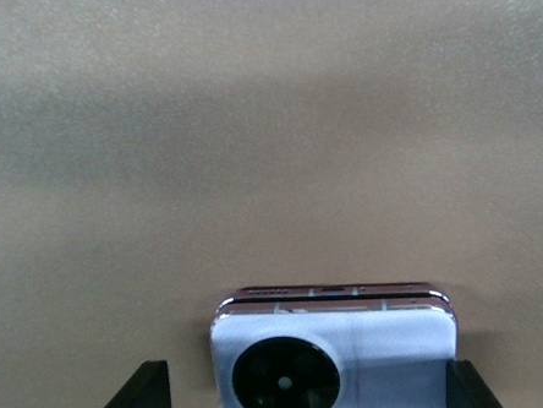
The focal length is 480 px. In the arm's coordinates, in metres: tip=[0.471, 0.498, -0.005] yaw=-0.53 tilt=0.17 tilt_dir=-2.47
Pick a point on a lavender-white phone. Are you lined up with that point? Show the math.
Lavender-white phone: at (350, 390)
Spot straight below the gripper: (309, 366)
Offset right in the image ≈ 0.015 m
Offset up in the image ≈ 0.008 m (measured in the arm's xy plane; from this camera angle, the point appears below the landing spot)
Image right, in the arm's axes = (cos(yaw), sin(yaw)) = (cos(-0.53), sin(-0.53)) = (0.863, -0.506)
Image up, in the arm's axes = (-sin(yaw), cos(yaw)) = (0.506, 0.863)
Move = offset right * image right + offset up * image up = 0.015 * (0.863, -0.506) + 0.008 * (0.506, 0.863) = (0.017, -0.001) m
Goal = tip + move = (0.471, 0.498) + (0.017, -0.001) = (0.488, 0.497) m
Distance to move = sqrt(0.017^2 + (-0.001)^2) = 0.017 m
Lined up (within 0.02 m)? 0.017 < 0.02, so yes
